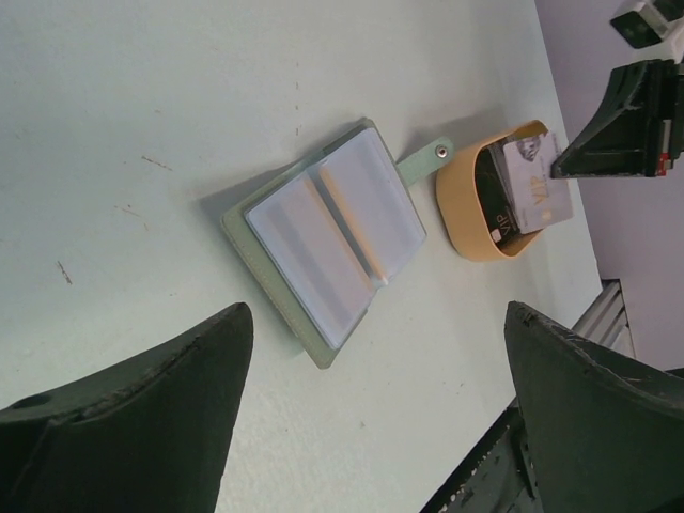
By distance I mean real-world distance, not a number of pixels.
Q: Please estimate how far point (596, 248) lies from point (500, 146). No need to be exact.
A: about 410 mm
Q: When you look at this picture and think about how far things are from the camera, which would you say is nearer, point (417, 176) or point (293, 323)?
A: point (293, 323)
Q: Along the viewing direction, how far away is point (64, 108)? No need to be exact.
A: about 213 mm
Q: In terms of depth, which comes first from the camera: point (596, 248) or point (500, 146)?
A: point (500, 146)
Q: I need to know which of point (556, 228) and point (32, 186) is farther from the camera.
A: point (556, 228)
